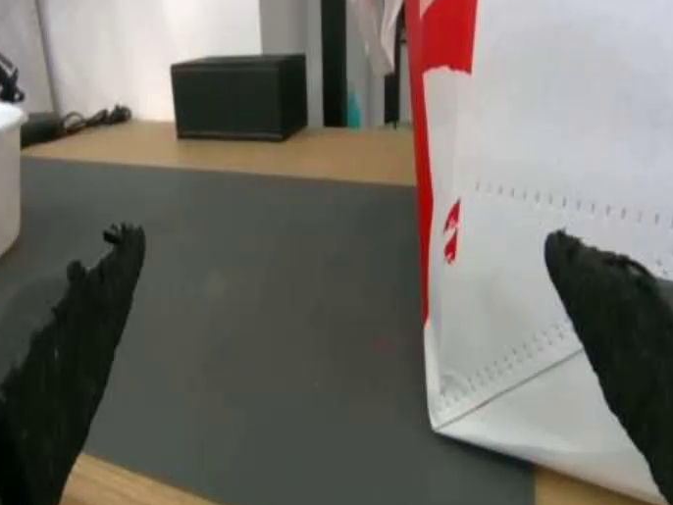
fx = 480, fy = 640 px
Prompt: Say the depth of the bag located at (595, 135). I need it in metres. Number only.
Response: 0.189

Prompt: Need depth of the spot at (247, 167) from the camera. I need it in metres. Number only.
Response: 0.654

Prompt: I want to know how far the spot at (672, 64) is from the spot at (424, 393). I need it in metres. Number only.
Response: 0.166

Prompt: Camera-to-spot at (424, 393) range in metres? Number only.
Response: 0.277

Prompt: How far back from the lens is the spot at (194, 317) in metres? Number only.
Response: 0.348

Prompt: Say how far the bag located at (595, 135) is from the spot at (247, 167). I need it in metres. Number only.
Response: 0.519

